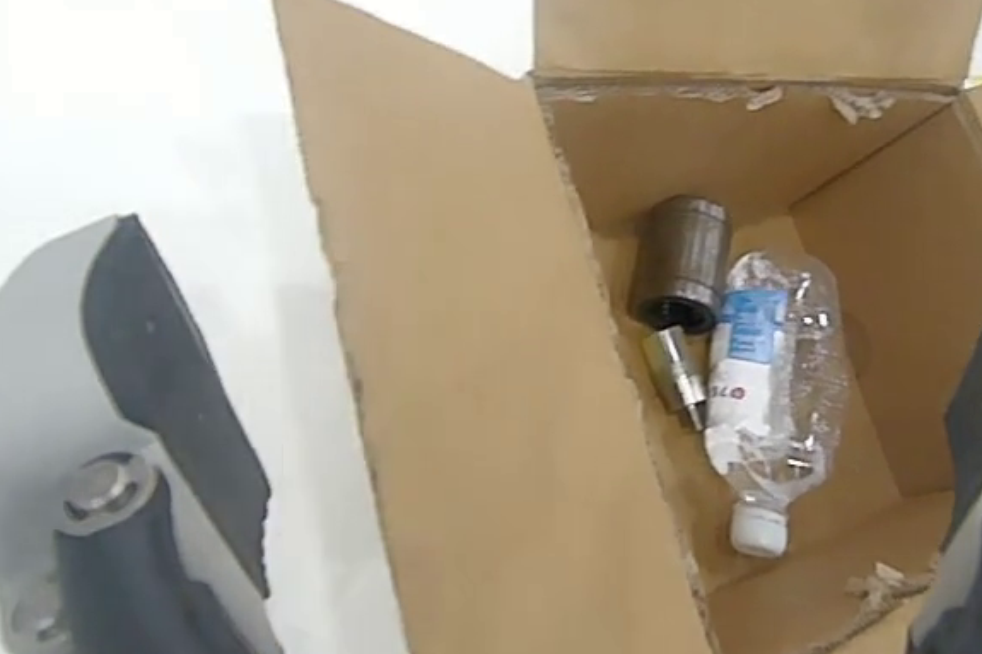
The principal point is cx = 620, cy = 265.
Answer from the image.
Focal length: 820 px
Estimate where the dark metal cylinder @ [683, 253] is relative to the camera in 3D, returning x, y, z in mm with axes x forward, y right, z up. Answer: [482, 43, -5]
